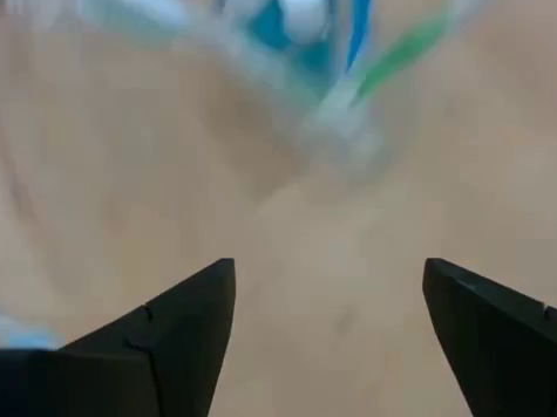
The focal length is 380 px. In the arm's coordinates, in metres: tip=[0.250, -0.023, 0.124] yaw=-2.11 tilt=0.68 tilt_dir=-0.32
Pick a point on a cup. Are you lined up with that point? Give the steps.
Cup: at (325, 76)
Spot straight below the gripper: (346, 301)
Gap right in the image ≈ -0.009 m
Gap up in the image ≈ 0.158 m
Image right, in the arm's axes = (cos(yaw), sin(yaw)) = (cos(-2.11), sin(-2.11)) = (-0.513, -0.858)
Image up, in the arm's axes = (-sin(yaw), cos(yaw)) = (0.858, -0.513)
Move = gap right × image right + gap up × image up = -0.009 × (-0.513, -0.858) + 0.158 × (0.858, -0.513) = (0.140, -0.073) m
Target = tip + move = (0.250, -0.023) + (0.140, -0.073) = (0.390, -0.096) m
Distance to move = √(0.140² + (-0.073)²) = 0.158 m
Lined up (within 0.02 m)? 0.158 ≥ 0.02, so no
